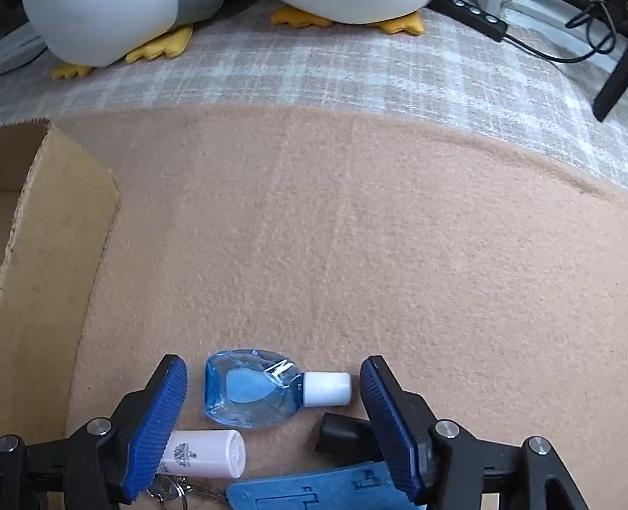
How big is the depth gap between the spot at pixel x=214, y=81 and the spot at pixel x=31, y=243? Measure in m. Tell me briefly.
Estimated 0.090 meters.
Seen from the camera, which is farther off, the spot at pixel x=541, y=164 or the spot at pixel x=25, y=436? Answer in a sentence.
It's the spot at pixel x=541, y=164.
Can you measure the spot at pixel x=541, y=164 to the spot at pixel x=324, y=333? Measure in m. Tell me briefly.
Looks like 0.150 meters.
